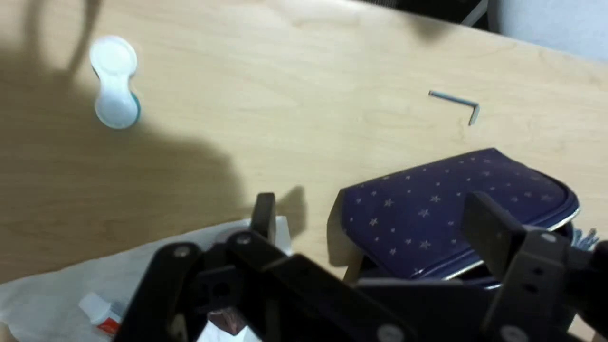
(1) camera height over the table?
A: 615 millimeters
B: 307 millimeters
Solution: B
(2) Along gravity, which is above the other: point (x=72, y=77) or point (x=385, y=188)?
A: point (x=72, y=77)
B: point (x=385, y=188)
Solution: B
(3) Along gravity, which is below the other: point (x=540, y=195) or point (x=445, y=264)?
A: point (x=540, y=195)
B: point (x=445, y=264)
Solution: A
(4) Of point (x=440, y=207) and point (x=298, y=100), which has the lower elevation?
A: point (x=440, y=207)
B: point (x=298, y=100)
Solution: B
